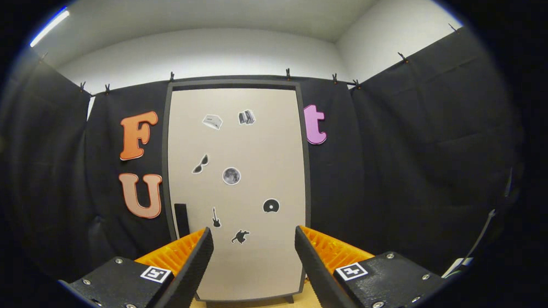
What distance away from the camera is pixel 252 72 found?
129.1 cm

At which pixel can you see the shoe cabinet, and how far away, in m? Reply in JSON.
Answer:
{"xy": [237, 192], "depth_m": 0.411}

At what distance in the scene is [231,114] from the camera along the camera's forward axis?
43.2 cm

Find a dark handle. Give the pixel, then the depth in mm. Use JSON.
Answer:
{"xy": [181, 219], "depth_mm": 345}

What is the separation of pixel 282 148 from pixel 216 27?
5.855ft

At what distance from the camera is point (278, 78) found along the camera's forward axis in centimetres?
114.5

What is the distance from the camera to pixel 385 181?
36.72 inches

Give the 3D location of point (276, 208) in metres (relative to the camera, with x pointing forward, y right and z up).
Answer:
(0.428, 0.009, -0.155)

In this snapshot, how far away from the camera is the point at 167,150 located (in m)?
0.384

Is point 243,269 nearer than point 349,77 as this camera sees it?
Yes

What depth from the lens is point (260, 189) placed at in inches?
16.74

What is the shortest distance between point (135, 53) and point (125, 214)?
1.554m

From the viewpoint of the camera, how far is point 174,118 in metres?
0.396

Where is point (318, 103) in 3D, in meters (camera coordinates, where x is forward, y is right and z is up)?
(1.172, 0.316, 0.398)

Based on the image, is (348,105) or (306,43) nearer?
(348,105)

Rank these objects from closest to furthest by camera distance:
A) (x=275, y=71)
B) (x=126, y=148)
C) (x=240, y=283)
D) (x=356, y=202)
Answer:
(x=240, y=283) < (x=126, y=148) < (x=356, y=202) < (x=275, y=71)

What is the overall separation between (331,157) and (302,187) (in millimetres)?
739

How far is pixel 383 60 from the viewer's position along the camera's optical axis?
44.31 inches

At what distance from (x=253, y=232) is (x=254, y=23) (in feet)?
6.520
